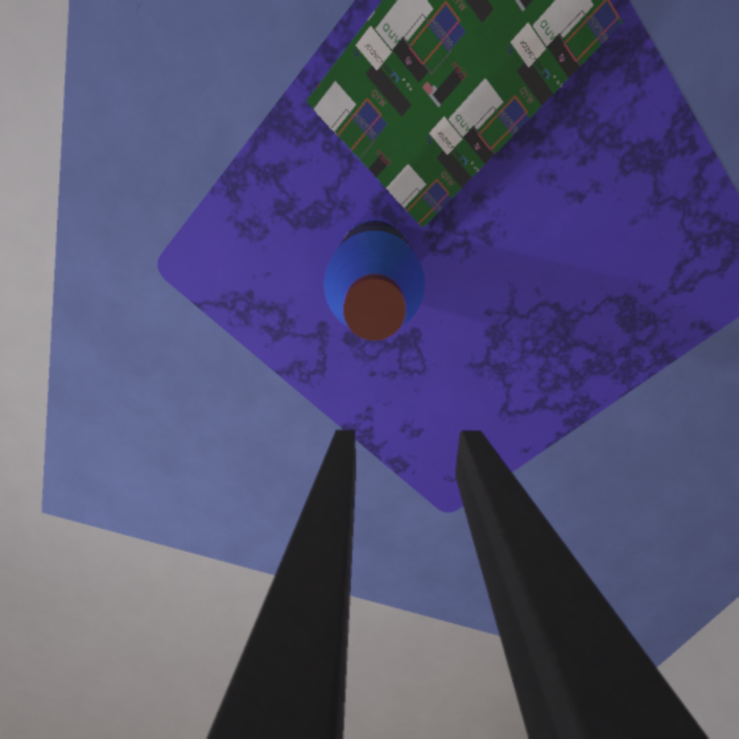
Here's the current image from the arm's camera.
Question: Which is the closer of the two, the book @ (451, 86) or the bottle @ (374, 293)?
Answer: The closer one is the bottle.

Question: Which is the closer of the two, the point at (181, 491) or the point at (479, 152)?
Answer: The closer one is the point at (479, 152).

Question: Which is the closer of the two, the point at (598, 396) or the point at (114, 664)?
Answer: The closer one is the point at (598, 396).

